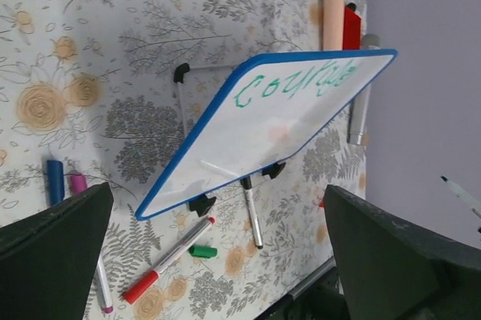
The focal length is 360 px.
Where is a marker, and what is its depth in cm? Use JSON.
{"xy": [136, 290], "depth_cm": 37.2}
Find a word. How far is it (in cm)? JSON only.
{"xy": [334, 73], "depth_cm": 34.1}
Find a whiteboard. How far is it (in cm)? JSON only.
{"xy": [285, 93], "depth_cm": 30.4}
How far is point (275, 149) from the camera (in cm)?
44.9
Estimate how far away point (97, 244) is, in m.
0.134
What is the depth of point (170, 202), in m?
0.364
